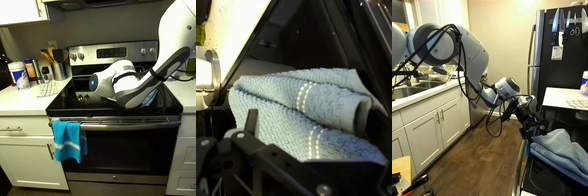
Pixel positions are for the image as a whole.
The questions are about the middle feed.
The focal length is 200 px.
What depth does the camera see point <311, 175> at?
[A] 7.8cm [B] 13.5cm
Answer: A
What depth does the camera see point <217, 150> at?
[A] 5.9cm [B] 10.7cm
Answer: B
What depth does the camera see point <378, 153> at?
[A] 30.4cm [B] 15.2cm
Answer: B
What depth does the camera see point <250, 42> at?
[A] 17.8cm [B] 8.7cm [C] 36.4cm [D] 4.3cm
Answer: C
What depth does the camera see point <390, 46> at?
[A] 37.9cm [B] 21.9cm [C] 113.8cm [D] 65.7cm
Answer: B
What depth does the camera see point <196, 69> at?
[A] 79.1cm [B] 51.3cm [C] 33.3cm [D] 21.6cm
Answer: B
